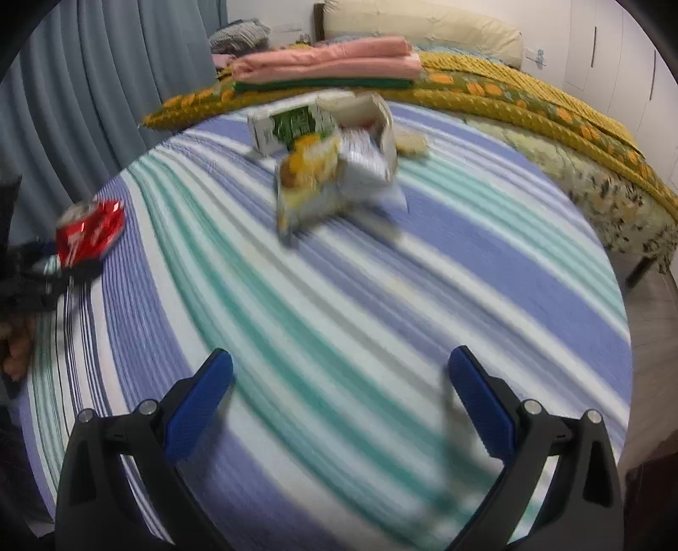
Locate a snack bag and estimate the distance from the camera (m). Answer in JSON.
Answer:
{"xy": [309, 187], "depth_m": 0.157}

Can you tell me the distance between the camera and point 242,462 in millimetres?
92

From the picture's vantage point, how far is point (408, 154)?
23.8cm

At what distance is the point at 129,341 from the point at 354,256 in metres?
0.161

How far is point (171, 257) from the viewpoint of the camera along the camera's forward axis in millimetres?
170

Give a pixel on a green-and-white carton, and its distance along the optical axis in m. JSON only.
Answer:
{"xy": [288, 127], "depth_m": 0.235}

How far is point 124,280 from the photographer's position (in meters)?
0.160

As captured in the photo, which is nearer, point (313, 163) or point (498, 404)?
point (498, 404)

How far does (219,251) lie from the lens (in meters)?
0.170

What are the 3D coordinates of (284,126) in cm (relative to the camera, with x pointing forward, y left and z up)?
(23.2, 5.5, 16.0)

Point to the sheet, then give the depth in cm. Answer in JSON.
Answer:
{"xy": [382, 297], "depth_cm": 14.2}

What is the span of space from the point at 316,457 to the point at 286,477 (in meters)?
0.017

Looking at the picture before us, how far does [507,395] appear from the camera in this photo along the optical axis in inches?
2.74

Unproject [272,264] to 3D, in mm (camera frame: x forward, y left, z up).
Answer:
(160, 41, 11)

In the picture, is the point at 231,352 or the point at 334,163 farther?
the point at 334,163

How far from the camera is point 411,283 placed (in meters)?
0.146

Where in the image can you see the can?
[91,233]

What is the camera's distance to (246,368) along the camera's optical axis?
0.395 ft

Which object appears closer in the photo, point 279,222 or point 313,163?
point 313,163

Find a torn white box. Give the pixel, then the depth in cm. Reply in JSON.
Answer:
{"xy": [369, 123], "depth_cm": 17.3}

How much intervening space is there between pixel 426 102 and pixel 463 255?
15.34 inches

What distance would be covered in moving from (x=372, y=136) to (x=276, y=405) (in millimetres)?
184
